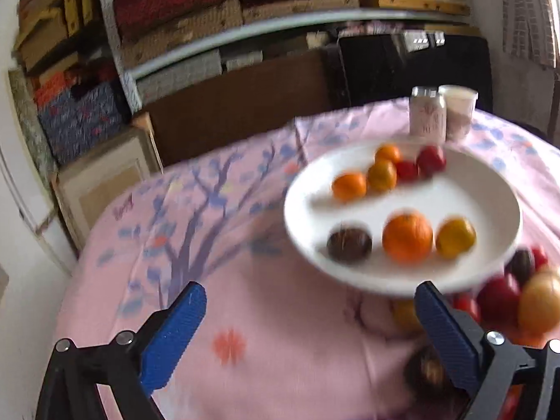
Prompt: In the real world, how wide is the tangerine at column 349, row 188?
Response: About 4 cm

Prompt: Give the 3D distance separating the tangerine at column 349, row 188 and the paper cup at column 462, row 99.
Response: About 26 cm

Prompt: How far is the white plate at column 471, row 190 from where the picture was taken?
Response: About 27 cm

